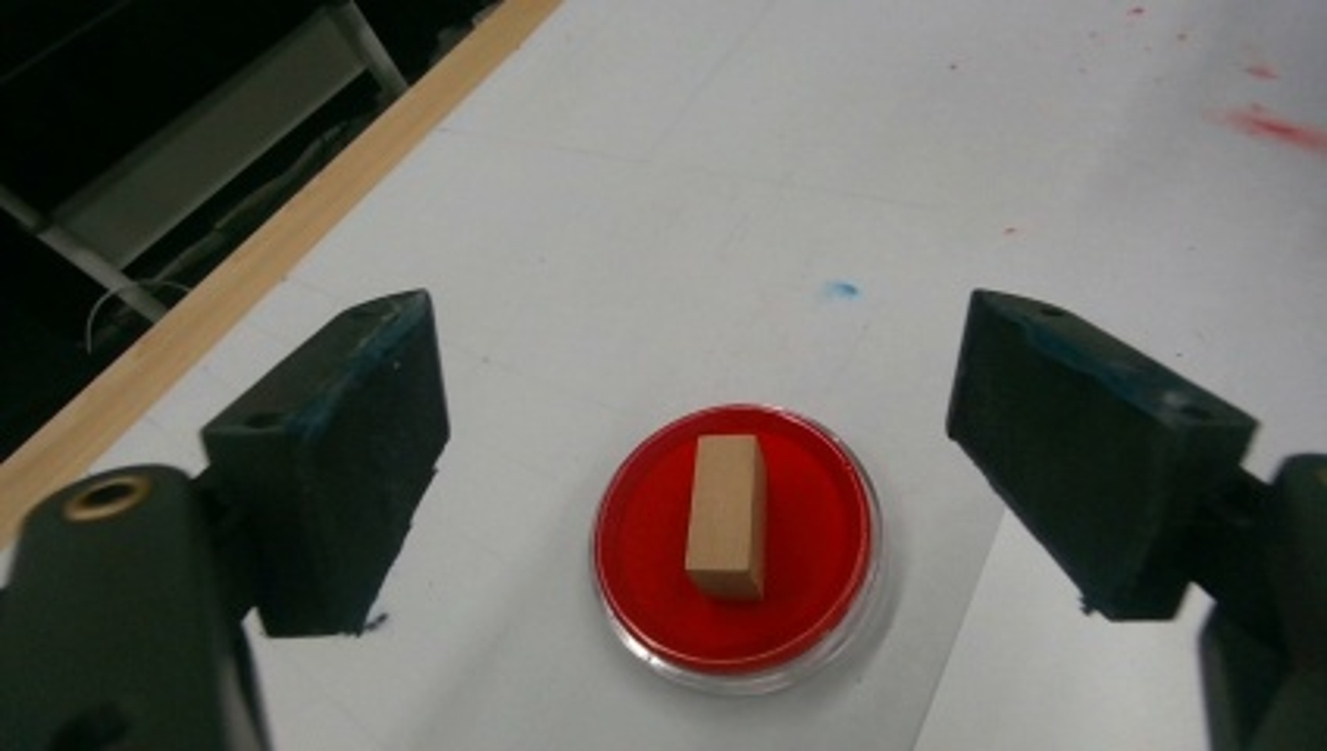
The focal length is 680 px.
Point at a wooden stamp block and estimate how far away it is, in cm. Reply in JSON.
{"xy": [730, 514], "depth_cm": 16.0}
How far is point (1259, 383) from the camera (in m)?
0.179
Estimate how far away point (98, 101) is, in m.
1.283
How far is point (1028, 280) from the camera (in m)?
0.218
